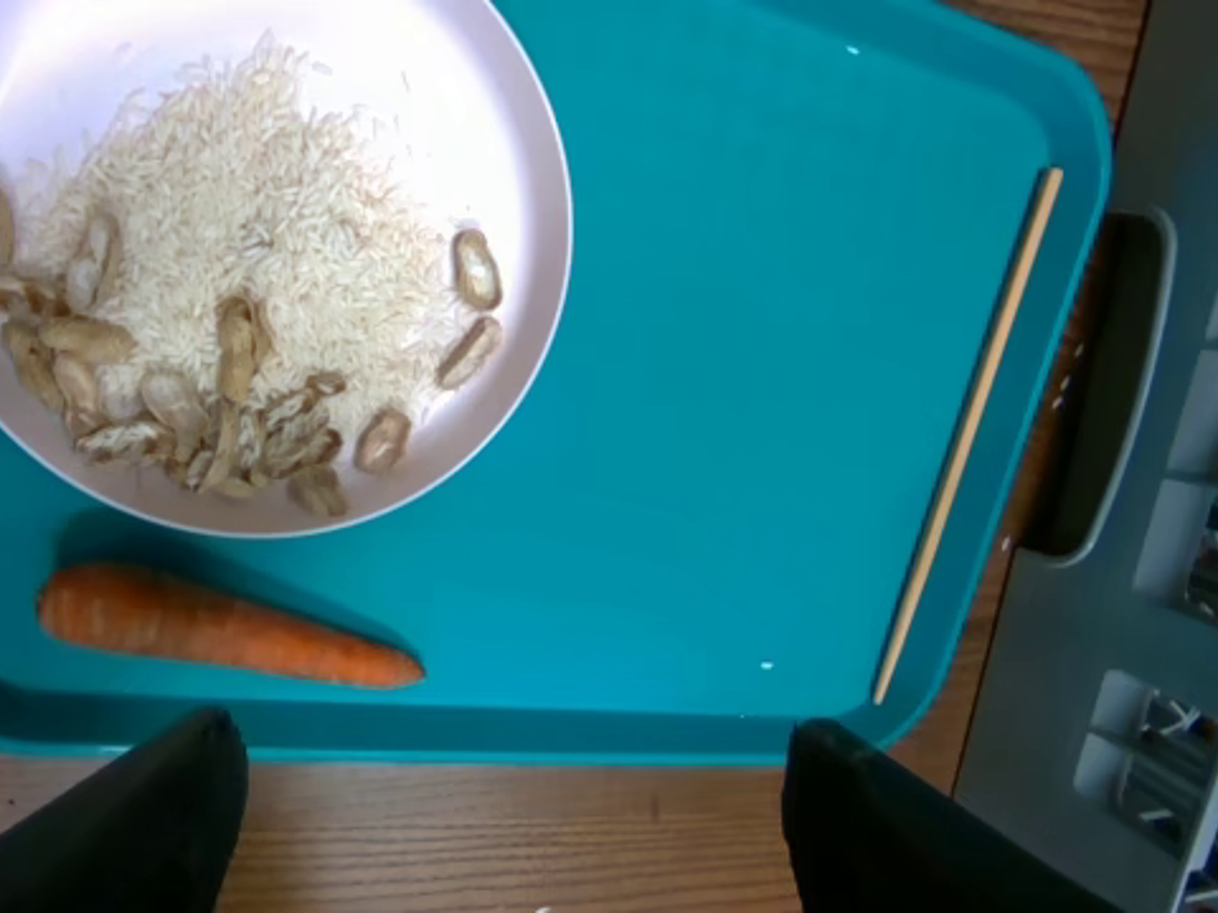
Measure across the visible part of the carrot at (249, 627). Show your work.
Physical size ≈ 11.3 cm
Edge pixels: (39, 597), (390, 647)
Apparent size = √((390 − 39)² + (647 − 597)²) = 355 px
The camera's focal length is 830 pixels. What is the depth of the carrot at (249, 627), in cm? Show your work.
Depth = focal length × physical size / apparent size = 830 × 11.3 / 355 = 26.4 cm
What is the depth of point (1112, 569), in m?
0.340
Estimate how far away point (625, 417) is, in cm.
31.0
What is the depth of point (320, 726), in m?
0.299
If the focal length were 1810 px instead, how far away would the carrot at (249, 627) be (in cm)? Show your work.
Depth = focal length × physical size / apparent size = 1810 × 11.3 / 355 = 57.6 cm
